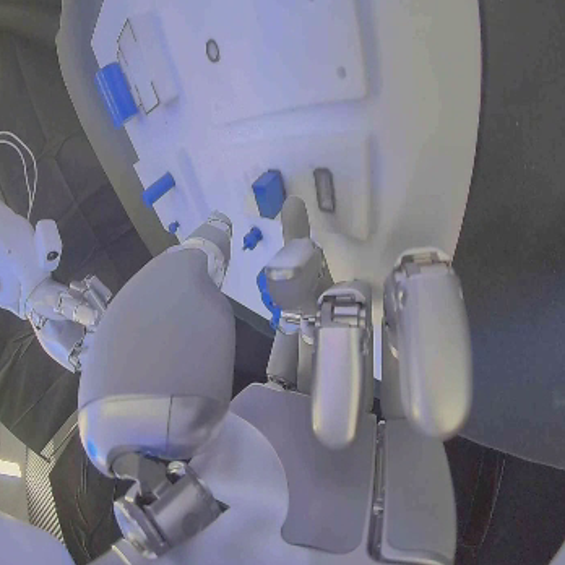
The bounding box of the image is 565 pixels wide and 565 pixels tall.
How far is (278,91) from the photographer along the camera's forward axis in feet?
0.326

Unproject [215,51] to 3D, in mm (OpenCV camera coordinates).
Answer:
(-39, -114, 100)

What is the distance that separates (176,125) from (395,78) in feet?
0.620

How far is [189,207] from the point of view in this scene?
0.784 ft

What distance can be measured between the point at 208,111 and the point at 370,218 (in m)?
0.131

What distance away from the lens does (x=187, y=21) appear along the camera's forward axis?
0.095m

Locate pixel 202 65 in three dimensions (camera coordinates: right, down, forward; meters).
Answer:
(-0.052, -0.117, 0.113)

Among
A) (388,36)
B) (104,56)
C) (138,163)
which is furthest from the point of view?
(138,163)

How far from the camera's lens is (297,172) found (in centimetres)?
12.8

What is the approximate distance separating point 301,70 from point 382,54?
39 mm

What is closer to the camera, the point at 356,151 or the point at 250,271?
the point at 356,151

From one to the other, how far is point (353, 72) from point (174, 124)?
175mm

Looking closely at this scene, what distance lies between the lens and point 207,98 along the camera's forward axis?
0.428ft

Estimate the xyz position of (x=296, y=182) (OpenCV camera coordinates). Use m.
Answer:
(0.009, -0.051, 0.134)

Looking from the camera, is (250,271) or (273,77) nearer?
(273,77)

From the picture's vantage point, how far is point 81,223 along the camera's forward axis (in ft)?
2.485

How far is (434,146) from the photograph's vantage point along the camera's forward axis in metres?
0.080

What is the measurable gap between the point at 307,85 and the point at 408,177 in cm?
6.2

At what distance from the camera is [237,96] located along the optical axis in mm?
114

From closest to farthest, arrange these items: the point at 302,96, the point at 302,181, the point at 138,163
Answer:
the point at 302,96, the point at 302,181, the point at 138,163

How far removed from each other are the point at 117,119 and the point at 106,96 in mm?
27

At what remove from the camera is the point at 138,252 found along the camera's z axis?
1.122 meters

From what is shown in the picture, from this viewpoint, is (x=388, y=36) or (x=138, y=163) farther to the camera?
(x=138, y=163)
